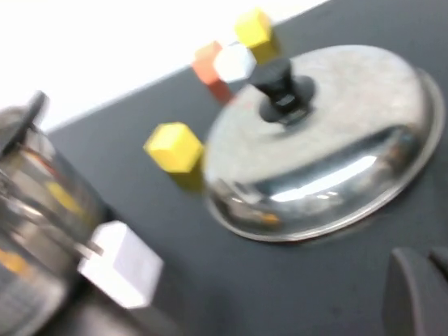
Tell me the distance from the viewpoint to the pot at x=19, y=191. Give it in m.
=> about 0.414 metres
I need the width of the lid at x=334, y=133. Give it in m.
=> about 0.204 metres
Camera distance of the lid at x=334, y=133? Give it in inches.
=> about 14.6 inches
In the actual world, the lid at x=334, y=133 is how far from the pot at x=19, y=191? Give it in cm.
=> about 26.3 centimetres
